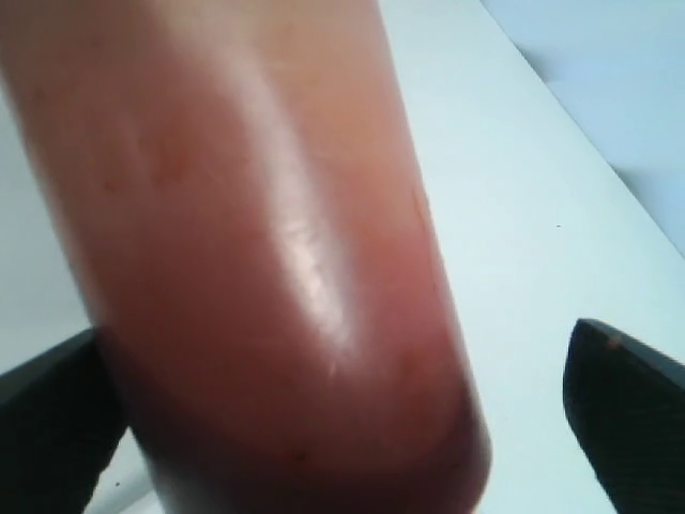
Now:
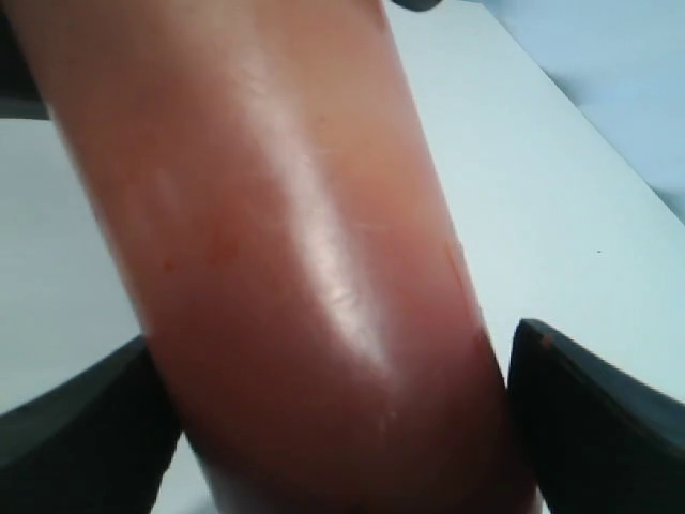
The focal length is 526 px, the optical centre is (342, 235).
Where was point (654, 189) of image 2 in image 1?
[615, 168]
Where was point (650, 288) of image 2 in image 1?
[604, 262]
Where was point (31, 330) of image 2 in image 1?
out of view
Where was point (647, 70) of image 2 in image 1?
[612, 46]
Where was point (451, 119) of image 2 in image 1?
[419, 88]
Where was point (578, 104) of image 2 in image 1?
[544, 79]
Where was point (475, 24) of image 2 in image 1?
out of view
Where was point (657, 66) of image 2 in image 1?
[623, 43]
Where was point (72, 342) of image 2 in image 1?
[15, 305]
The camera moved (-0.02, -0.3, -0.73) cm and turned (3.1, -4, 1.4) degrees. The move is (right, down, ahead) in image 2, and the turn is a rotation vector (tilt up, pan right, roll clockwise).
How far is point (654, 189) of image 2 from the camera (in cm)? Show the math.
Same point in image 1: (615, 168)
Lens distortion: small
With the camera's turn undone = (615, 168) rotated by (-3.1, 4, -1.4) degrees = (660, 187)
Shift in x = 660 - 654 = 6 px, too small to triangulate
Estimated depth ~ 54.5 cm
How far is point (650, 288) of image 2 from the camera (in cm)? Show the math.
Same point in image 1: (604, 262)
Lens distortion: small
With the camera's turn undone = (604, 262) rotated by (-3.1, 4, -1.4) degrees = (654, 285)
Shift in x = 654 - 650 = 4 px, too small to triangulate
Estimated depth ~ 43.1 cm
